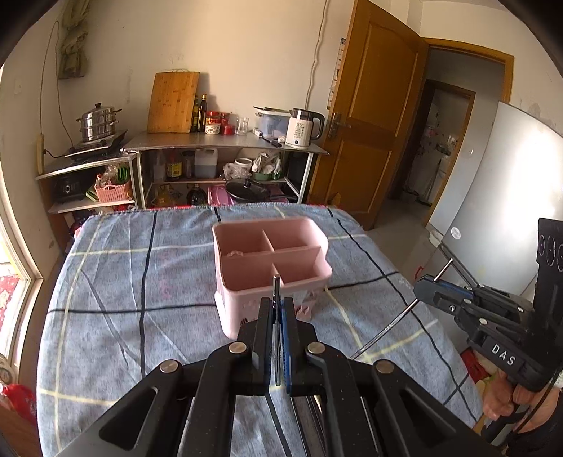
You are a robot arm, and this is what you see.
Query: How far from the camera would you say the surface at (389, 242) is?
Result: Its depth is about 2.02 m.
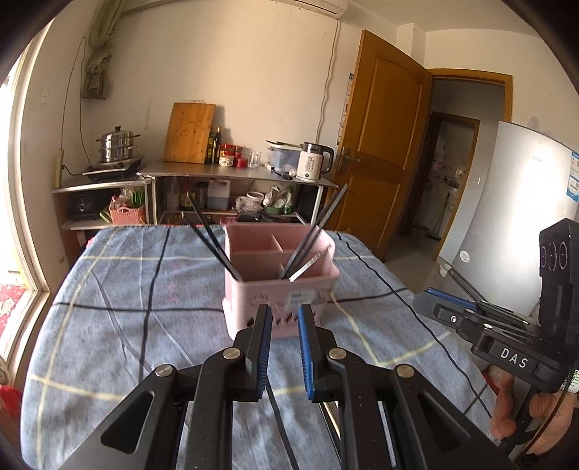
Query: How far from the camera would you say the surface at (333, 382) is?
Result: Its depth is about 0.07 m.
